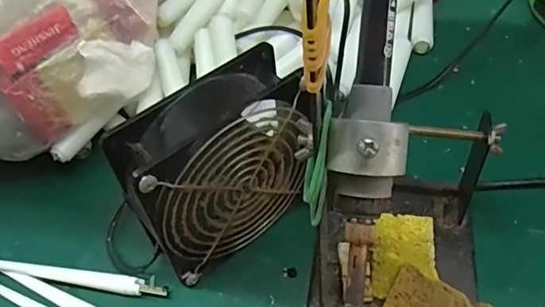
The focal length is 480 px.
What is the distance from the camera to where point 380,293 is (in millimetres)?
291

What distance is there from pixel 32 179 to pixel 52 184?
20mm

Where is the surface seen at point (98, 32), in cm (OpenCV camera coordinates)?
(-12.2, -8.5, 33.7)

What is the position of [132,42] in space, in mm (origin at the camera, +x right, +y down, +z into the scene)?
(-104, -82, 358)

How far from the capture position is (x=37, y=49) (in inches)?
12.30

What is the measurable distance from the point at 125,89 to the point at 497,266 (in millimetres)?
286

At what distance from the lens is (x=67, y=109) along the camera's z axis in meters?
0.346

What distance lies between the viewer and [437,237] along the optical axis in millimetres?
314

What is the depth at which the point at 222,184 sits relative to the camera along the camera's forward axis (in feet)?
0.907

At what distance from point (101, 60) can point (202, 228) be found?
0.147 metres

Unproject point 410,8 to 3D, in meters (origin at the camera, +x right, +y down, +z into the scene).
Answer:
(0.132, -0.139, 0.462)

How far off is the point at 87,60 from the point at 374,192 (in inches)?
9.19

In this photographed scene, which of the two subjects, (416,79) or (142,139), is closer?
(142,139)

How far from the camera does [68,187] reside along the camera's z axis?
1.241ft

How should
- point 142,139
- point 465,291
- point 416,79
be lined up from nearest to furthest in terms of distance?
point 142,139 → point 465,291 → point 416,79

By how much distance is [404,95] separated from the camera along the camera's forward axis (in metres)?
0.405

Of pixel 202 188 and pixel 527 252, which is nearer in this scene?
pixel 202 188

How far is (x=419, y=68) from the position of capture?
0.425 metres

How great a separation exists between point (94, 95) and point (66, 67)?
2.7 cm

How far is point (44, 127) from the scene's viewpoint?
343 mm

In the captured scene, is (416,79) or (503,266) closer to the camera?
(503,266)

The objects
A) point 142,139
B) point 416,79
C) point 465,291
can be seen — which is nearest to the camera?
point 142,139

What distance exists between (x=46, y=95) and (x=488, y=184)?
0.311 metres
